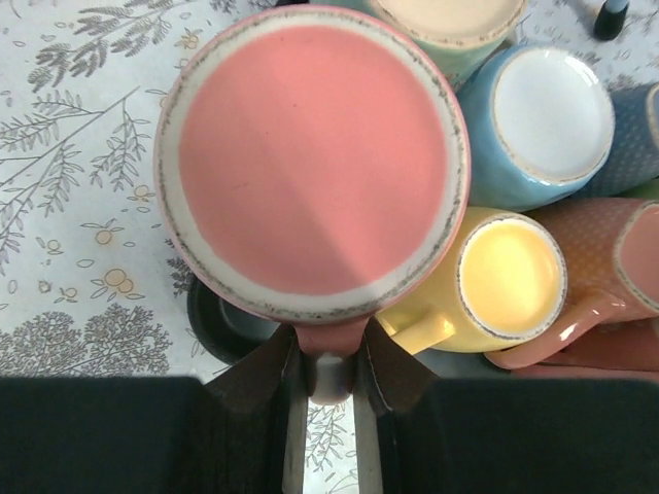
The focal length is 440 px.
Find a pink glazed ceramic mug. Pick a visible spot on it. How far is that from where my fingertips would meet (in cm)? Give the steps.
Where the fingertips would meet: at (333, 307), depth ~ 14.9 cm
Pink glazed ceramic mug: at (313, 165), depth ~ 8.1 cm
Ahead = object depth - fingertip depth = 8.1 - 14.9 = -6.8 cm
Right of the fingertips ~ -0.3 cm
Down from the fingertips ~ -3.4 cm
Straight-line distance = sqrt(ahead**2 + right**2 + down**2) = sqrt((-6.8)**2 + (-0.3)**2 + (-3.4)**2) = 7.6 cm
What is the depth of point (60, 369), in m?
0.244
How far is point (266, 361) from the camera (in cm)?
9.1
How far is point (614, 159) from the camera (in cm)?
25.5
